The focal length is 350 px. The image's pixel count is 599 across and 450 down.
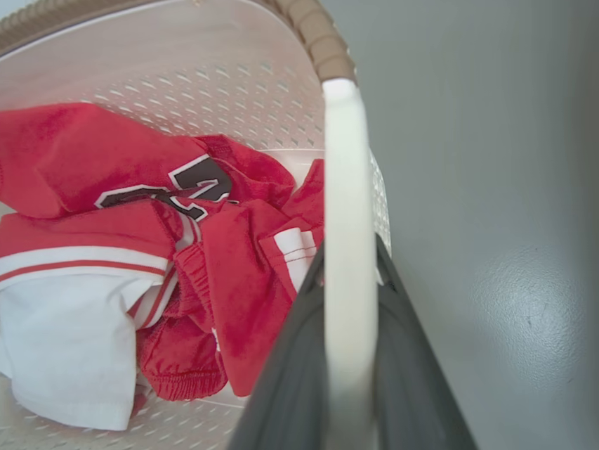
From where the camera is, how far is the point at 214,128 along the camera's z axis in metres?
0.242

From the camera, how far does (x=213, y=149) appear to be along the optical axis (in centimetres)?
25.6

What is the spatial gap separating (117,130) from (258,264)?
12.1 cm

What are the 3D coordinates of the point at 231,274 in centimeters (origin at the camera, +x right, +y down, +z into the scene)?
(-3.9, 2.9, 21.0)

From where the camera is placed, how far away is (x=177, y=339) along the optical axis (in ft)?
0.757

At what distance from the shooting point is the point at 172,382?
0.226 meters

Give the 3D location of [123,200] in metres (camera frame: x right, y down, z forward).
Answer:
(-0.115, -0.016, 0.240)

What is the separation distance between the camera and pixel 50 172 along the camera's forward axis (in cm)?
20.6

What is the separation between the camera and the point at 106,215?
22.7 cm

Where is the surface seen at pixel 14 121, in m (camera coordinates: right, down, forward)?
(-0.158, -0.058, 0.201)

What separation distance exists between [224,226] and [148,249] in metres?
0.054

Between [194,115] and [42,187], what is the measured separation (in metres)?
0.095

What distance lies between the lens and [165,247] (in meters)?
0.236

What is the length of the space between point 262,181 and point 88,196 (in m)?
0.108

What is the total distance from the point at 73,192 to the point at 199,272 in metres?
0.090

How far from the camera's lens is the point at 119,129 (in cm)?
22.5

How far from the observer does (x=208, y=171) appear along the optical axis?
0.828 feet
